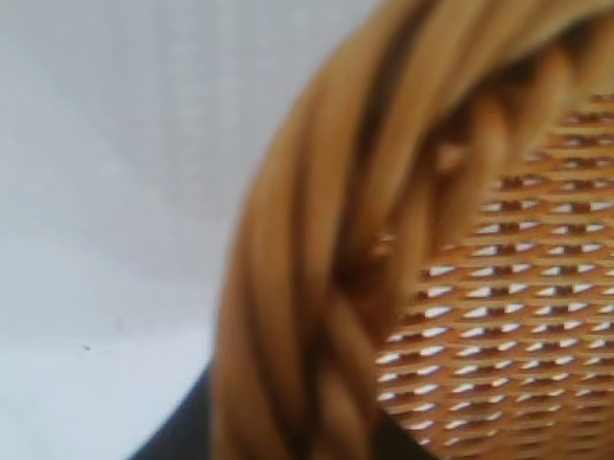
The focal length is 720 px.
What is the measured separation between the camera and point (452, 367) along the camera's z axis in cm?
17.3

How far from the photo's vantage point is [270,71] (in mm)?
230

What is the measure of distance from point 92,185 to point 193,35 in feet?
0.180

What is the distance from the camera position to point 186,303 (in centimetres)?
24.2

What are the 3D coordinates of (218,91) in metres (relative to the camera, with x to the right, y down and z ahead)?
(-0.028, -0.044, 0.226)

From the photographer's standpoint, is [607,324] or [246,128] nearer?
[607,324]

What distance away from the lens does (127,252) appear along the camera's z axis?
0.229 metres

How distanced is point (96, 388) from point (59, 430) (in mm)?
18

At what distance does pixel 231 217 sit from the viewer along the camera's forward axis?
23.9 centimetres

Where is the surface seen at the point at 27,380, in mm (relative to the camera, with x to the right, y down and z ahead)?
(-90, 48, 227)

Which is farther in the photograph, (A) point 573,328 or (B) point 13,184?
(B) point 13,184

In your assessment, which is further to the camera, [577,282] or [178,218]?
[178,218]

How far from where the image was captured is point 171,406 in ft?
0.822

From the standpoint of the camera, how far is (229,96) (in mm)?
228

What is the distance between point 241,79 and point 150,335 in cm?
9.0

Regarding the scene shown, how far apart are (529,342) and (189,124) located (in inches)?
4.71

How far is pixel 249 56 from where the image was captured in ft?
0.742

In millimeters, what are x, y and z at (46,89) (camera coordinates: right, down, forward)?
(-75, -40, 206)

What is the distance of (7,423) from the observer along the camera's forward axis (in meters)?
0.229

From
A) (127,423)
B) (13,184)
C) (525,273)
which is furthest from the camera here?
(127,423)

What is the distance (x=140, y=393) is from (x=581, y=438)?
14.0cm

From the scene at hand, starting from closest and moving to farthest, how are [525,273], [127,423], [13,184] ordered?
[525,273] < [13,184] < [127,423]

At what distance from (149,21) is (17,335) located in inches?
4.13
